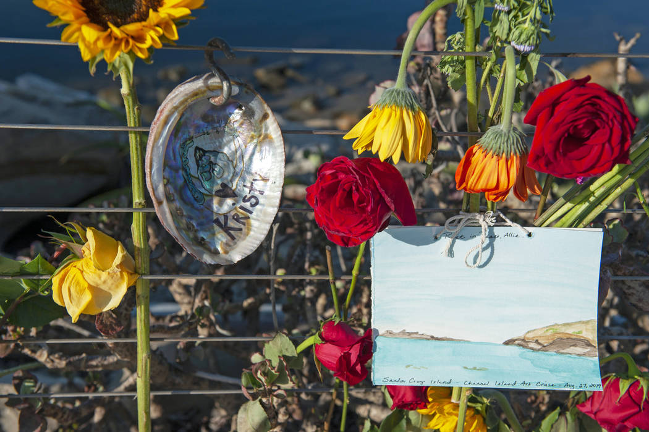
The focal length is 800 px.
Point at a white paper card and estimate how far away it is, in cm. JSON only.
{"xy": [485, 308], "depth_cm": 71.6}
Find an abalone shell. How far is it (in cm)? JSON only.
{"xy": [216, 169], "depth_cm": 70.8}
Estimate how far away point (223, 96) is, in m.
0.673
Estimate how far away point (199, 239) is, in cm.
71.7
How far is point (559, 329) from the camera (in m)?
0.717
